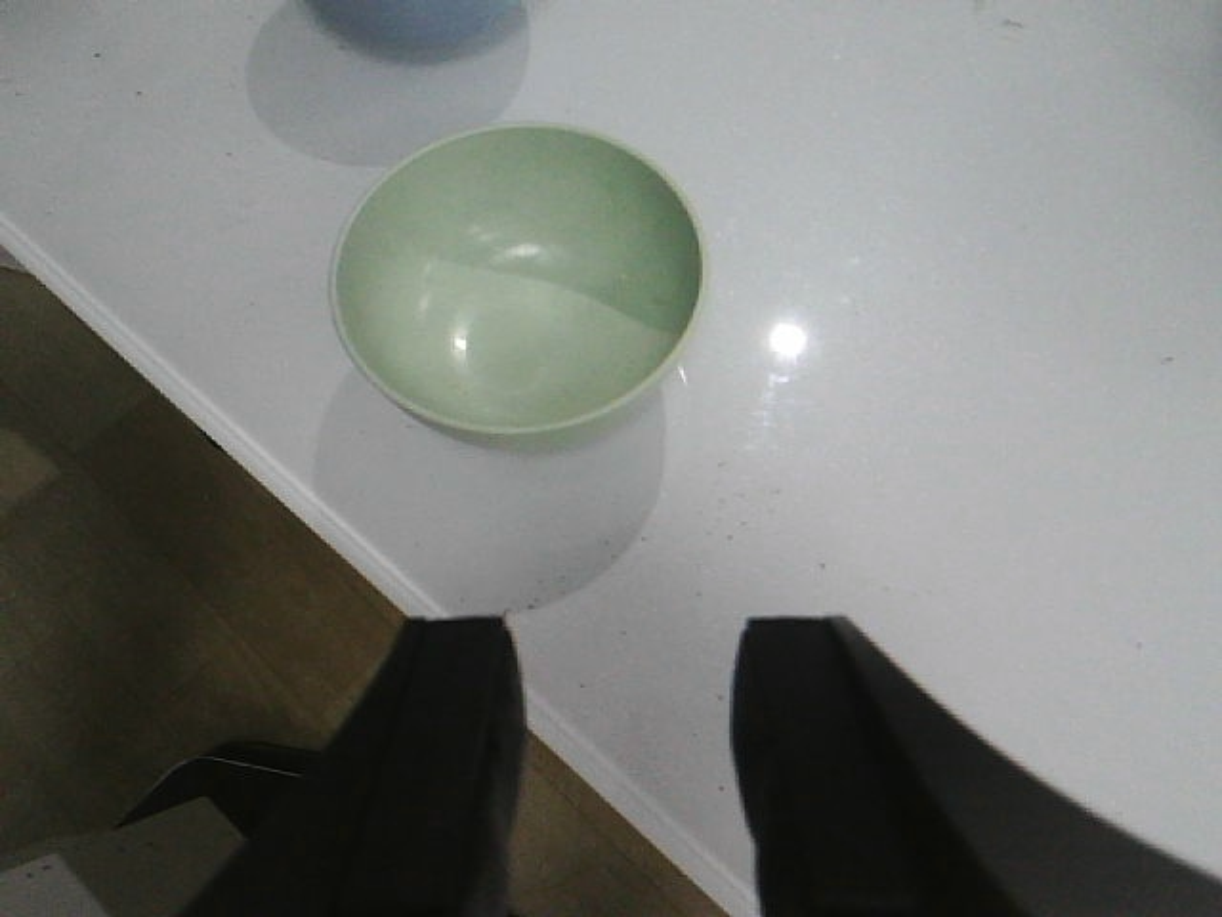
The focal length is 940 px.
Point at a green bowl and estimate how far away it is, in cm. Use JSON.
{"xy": [516, 276], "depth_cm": 38.0}
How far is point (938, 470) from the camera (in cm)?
36.0
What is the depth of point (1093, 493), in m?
0.35
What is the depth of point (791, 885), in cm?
7.9
